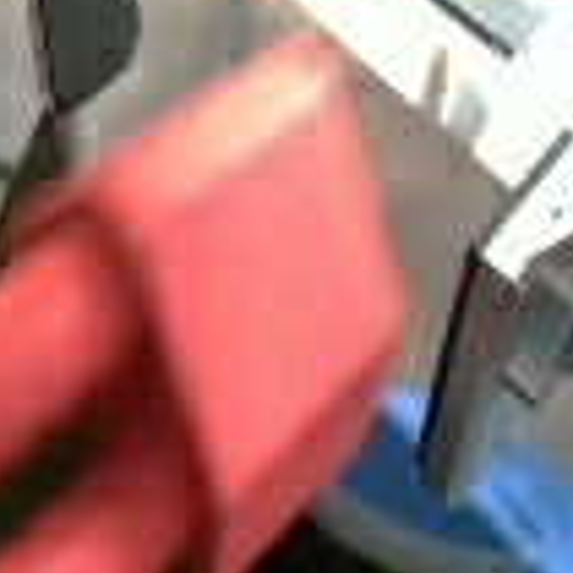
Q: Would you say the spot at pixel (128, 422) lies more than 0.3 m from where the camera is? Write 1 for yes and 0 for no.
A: 0
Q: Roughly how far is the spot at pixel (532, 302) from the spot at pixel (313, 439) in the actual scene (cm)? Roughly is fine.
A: 4 cm
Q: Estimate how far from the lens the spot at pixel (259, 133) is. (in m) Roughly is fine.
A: 0.14 m
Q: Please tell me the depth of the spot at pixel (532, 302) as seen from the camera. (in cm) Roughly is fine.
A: 12 cm
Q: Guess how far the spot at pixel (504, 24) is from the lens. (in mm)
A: 2289 mm
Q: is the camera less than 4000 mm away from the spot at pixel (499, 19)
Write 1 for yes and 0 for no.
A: 1
